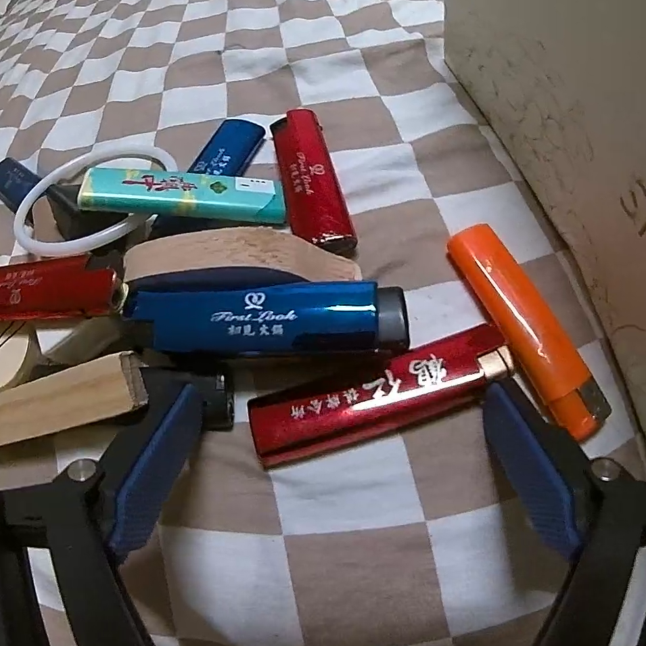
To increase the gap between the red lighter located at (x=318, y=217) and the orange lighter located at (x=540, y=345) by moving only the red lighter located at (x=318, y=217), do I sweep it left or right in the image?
left
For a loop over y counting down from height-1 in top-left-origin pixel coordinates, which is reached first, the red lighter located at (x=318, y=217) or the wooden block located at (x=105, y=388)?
the wooden block
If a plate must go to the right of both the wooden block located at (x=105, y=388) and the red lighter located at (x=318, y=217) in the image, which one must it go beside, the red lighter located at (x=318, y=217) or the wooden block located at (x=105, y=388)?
the red lighter
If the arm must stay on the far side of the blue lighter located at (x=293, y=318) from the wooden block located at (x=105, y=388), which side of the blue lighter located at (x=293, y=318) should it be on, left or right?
right
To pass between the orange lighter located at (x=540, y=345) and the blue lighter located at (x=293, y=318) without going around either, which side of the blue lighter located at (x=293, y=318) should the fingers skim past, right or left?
right
